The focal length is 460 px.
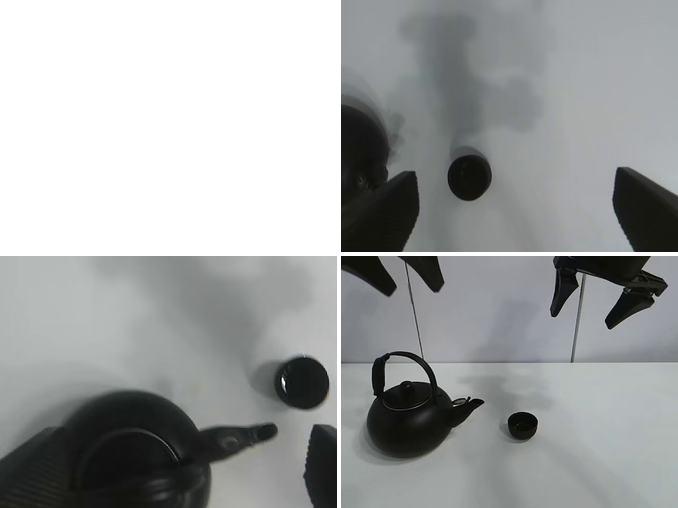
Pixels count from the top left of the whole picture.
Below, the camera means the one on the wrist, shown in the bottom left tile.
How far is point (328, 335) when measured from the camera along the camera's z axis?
383 millimetres

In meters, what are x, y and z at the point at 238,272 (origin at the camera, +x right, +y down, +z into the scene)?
(0.057, -0.090, 0.373)

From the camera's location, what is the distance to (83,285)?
1.164ft

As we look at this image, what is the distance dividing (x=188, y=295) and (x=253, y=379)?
87 mm

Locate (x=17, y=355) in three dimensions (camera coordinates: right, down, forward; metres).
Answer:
(-0.111, -0.020, 0.345)

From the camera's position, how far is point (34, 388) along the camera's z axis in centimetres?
34.7

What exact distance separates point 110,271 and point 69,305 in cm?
4.1

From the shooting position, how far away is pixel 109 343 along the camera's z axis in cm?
36.2

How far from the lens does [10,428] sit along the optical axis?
1.110 feet

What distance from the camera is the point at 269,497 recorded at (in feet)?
1.231

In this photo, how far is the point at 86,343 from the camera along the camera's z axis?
358 millimetres

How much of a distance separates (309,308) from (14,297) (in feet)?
0.768

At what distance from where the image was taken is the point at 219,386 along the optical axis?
1.223 ft

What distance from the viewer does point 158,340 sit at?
0.367 m

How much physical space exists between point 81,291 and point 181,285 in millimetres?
78

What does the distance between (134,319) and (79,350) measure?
0.049 meters

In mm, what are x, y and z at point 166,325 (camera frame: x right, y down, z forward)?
(-1, -45, 368)

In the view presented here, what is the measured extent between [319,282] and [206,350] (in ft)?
0.372
